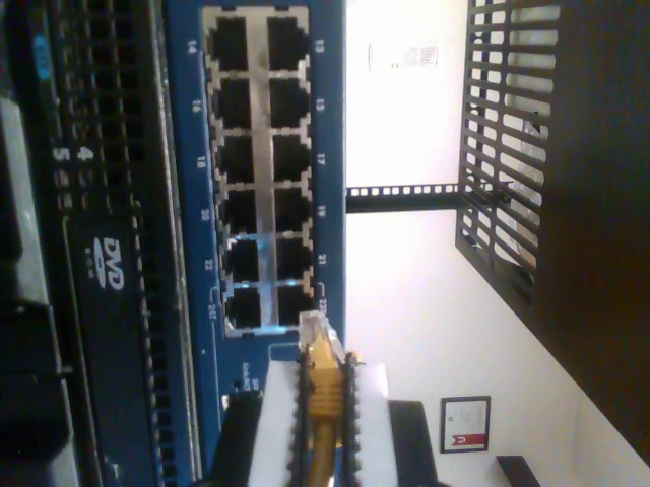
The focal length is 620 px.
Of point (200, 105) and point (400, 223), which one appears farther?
point (400, 223)

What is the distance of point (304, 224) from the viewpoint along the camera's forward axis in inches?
6.67

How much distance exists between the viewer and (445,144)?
1.53 meters

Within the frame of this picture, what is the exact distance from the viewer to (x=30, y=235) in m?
0.15

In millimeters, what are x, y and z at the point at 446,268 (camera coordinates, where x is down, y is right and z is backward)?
(181, 761, -4135)

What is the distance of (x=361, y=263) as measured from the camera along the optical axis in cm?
402.2

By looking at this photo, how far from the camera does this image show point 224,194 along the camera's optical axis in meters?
0.16

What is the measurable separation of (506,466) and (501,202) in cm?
509.0

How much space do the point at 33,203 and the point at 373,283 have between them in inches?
157.20

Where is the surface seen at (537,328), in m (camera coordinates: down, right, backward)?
(0.060, 0.141, -0.428)

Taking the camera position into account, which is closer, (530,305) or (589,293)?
(589,293)

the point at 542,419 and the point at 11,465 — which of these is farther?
the point at 542,419

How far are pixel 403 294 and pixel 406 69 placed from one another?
9.461ft

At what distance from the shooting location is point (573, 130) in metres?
0.36

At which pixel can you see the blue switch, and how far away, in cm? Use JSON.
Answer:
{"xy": [188, 203], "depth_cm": 16.3}

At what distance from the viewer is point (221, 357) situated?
180 millimetres

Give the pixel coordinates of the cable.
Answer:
[324, 381]

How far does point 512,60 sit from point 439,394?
4404 millimetres

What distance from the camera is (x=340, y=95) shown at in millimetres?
159
